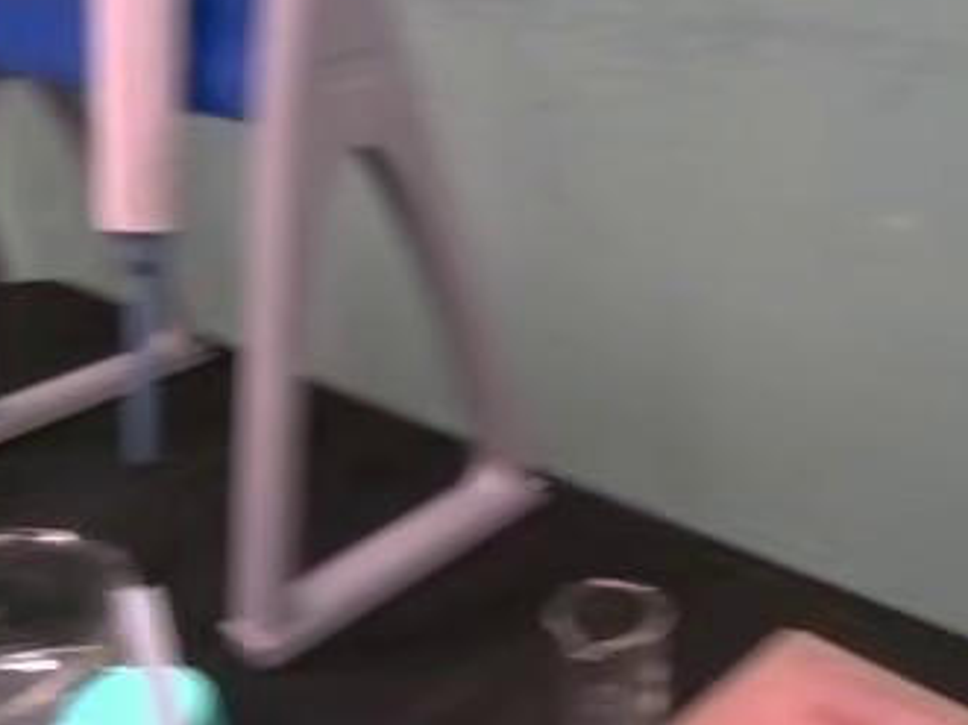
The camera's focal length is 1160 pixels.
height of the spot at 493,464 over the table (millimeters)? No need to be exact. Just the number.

25

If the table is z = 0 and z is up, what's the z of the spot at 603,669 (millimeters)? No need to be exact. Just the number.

38

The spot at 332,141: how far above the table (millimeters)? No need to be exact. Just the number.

198

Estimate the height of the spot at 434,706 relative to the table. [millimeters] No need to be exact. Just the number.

0

